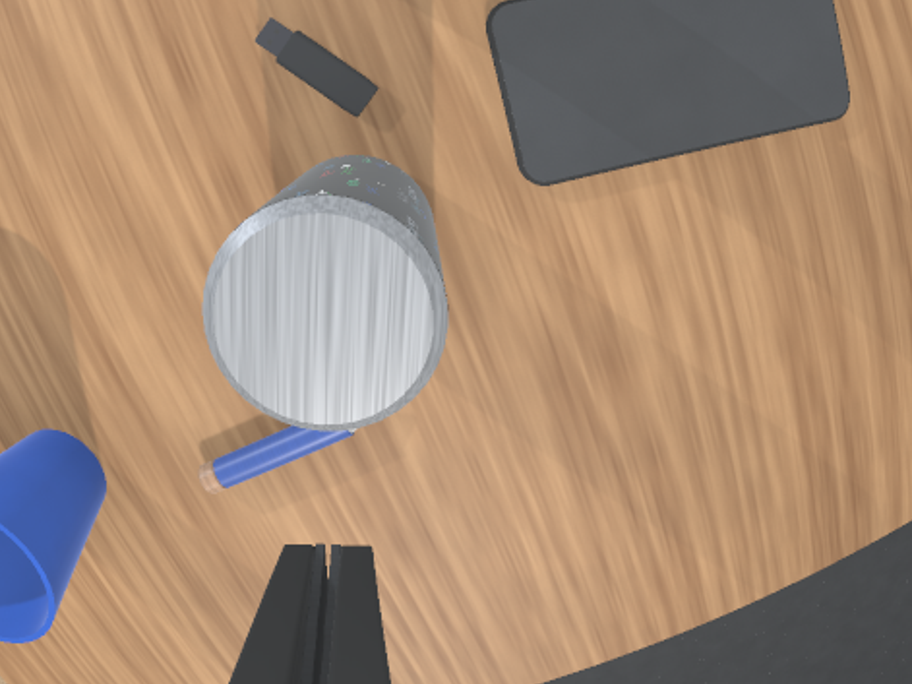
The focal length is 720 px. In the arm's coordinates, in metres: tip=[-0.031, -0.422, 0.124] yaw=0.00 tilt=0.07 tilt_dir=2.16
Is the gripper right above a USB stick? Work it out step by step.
USB stick: at (318, 66)
Spot straight below the gripper: (356, 407)
Error right in the picture ≈ -0.023 m
Error up in the picture ≈ 0.092 m
Picture right, in the arm's axes = (cos(yaw), sin(yaw)) = (cos(0.00), sin(0.00)) = (1.000, 0.000)
Picture up, in the arm's axes = (-sin(yaw), cos(yaw)) = (0.000, 1.000)
Move = error right × picture right + error up × picture up = -0.023 × (1.000, 0.000) + 0.092 × (0.000, 1.000) = (-0.023, 0.092) m
Target = tip + move = (-0.031, -0.422) + (-0.023, 0.092) = (-0.054, -0.330) m
Length of the move = √((-0.023)² + 0.092²) = 0.095 m
Lined up (within 0.02 m)? 0.095 ≥ 0.02, so no
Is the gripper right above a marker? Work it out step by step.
Marker: at (266, 456)
Spot straight below the gripper: (356, 407)
Error right in the picture ≈ -0.051 m
Error up in the picture ≈ -0.077 m
Picture right, in the arm's axes = (cos(yaw), sin(yaw)) = (cos(0.00), sin(0.00)) = (1.000, 0.000)
Picture up, in the arm's axes = (-sin(yaw), cos(yaw)) = (0.000, 1.000)
Move = error right × picture right + error up × picture up = -0.051 × (1.000, 0.000) + (-0.077) × (0.000, 1.000) = (-0.051, -0.077) m
Target = tip + move = (-0.031, -0.422) + (-0.051, -0.077) = (-0.082, -0.499) m
Length of the move = √((-0.051)² + (-0.077)²) = 0.092 m
Lined up (within 0.02 m)? 0.092 ≥ 0.02, so no
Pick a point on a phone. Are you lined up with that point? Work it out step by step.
Phone: at (667, 64)
Spot straight below the gripper: (356, 407)
Error right in the picture ≈ 0.120 m
Error up in the picture ≈ 0.097 m
Picture right, in the arm's axes = (cos(yaw), sin(yaw)) = (cos(0.00), sin(0.00)) = (1.000, 0.000)
Picture up, in the arm's axes = (-sin(yaw), cos(yaw)) = (0.000, 1.000)
Move = error right × picture right + error up × picture up = 0.120 × (1.000, 0.000) + 0.097 × (0.000, 1.000) = (0.120, 0.097) m
Target = tip + move = (-0.031, -0.422) + (0.120, 0.097) = (0.089, -0.325) m
Length of the move = √(0.120² + 0.097²) = 0.154 m
Lined up (within 0.02 m)? 0.154 ≥ 0.02, so no
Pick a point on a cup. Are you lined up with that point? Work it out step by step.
Cup: at (35, 512)
Spot straight below the gripper: (356, 407)
Error right in the picture ≈ -0.142 m
Error up in the picture ≈ -0.081 m
Picture right, in the arm's axes = (cos(yaw), sin(yaw)) = (cos(0.00), sin(0.00)) = (1.000, 0.000)
Picture up, in the arm's axes = (-sin(yaw), cos(yaw)) = (0.000, 1.000)
Move = error right × picture right + error up × picture up = -0.142 × (1.000, 0.000) + (-0.081) × (0.000, 1.000) = (-0.142, -0.081) m
Target = tip + move = (-0.031, -0.422) + (-0.142, -0.081) = (-0.173, -0.503) m
Length of the move = √((-0.142)² + (-0.081)²) = 0.163 m
Lined up (within 0.02 m)? 0.163 ≥ 0.02, so no
